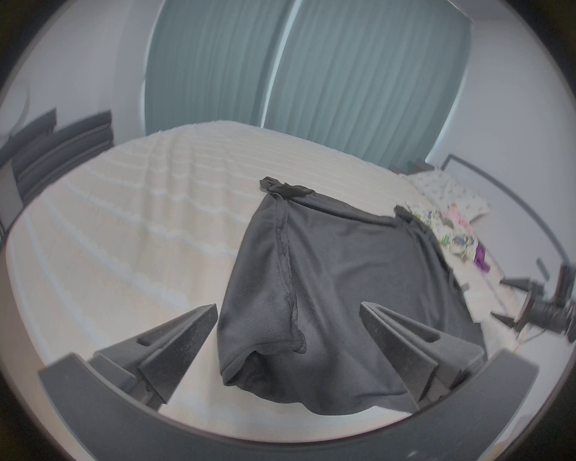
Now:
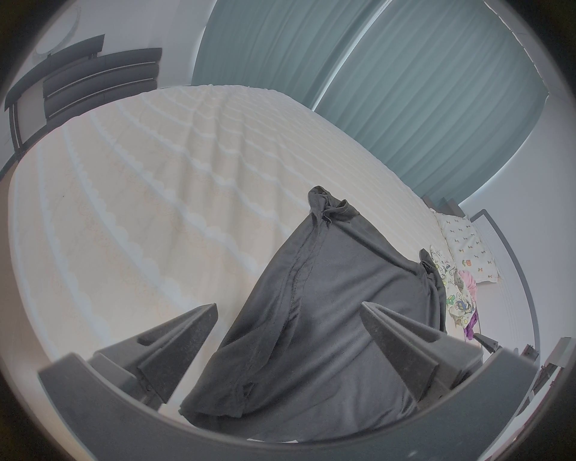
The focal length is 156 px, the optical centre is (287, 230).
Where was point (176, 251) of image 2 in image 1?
[144, 253]
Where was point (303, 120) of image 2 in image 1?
[249, 137]
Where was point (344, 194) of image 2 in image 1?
[296, 181]
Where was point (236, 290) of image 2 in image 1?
[195, 271]
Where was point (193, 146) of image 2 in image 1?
[151, 181]
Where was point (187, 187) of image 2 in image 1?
[149, 208]
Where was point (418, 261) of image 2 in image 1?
[392, 215]
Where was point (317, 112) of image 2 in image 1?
[265, 127]
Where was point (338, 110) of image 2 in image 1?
[284, 119]
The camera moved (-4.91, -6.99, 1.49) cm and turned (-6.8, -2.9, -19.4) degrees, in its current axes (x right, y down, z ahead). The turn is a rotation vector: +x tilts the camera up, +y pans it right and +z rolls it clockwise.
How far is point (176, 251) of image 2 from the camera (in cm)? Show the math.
Same point in image 1: (144, 253)
Lens distortion: too large to triangulate
Depth ≈ 14.1 cm
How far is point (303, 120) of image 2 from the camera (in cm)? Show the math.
Same point in image 1: (249, 137)
Lens distortion: too large to triangulate
Depth ≈ 63.4 cm
